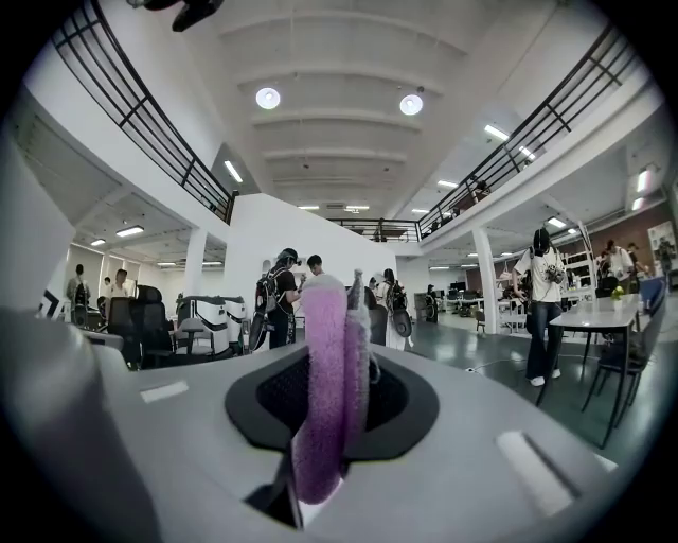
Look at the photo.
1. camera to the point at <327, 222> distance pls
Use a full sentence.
The range from the camera to the point at <327, 222> is 3.56 m.
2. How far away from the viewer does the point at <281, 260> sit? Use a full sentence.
The point at <281, 260> is at a depth of 1.91 m.
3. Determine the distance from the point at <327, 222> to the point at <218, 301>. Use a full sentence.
The point at <218, 301> lies at a distance from the point at <327, 222> of about 2.66 m.
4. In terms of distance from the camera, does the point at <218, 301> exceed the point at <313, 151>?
no
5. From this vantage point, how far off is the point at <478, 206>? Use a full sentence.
The distance from the camera to the point at <478, 206> comes out to 2.67 m.
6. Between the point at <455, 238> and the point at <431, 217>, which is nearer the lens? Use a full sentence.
Comparing the point at <431, 217> with the point at <455, 238>, the nearer to the camera is the point at <455, 238>.
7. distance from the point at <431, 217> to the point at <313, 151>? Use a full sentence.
Between the point at <431, 217> and the point at <313, 151>, the distance is 4.82 m.
